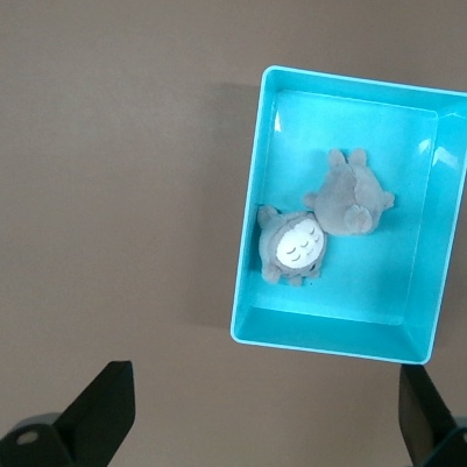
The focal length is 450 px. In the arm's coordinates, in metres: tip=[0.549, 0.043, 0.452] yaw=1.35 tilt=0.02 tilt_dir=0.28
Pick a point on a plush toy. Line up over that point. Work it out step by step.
Plush toy: at (349, 203)
Where the gripper would land: (284, 238)
Gap right in the picture: about 0.075 m
Gap up in the picture: about 0.044 m
Picture right, in the arm's axes = (cos(yaw), sin(yaw)) = (cos(1.35), sin(1.35)) = (0.219, 0.976)
Picture up, in the arm's axes = (-sin(yaw), cos(yaw)) = (-0.976, 0.219)
Move = gap right * picture right + gap up * picture up = 0.075 * (0.219, 0.976) + 0.044 * (-0.976, 0.219) = (-0.027, 0.083) m
Goal = tip + move = (0.549, 0.043) + (-0.027, 0.083) = (0.522, 0.126) m
Length of the move = sqrt((-0.027)^2 + 0.083^2) = 0.087 m
Lined up before moving (within 0.02 m)? 0.087 >= 0.02, so no
